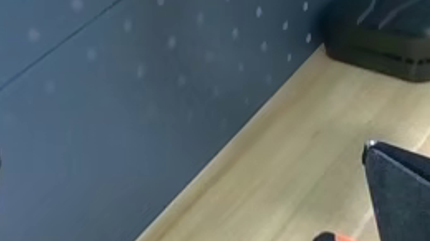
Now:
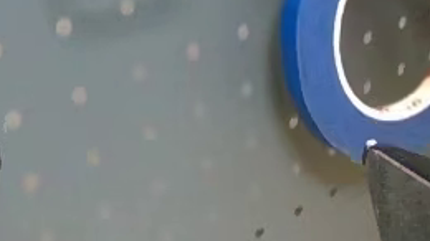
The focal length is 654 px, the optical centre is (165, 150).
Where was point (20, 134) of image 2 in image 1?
out of view
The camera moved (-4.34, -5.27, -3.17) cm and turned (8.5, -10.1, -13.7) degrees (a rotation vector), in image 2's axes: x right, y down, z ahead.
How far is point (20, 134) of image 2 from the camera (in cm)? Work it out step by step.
Match in image 1: out of view, so can't triangulate
Depth ≈ 22.4 cm
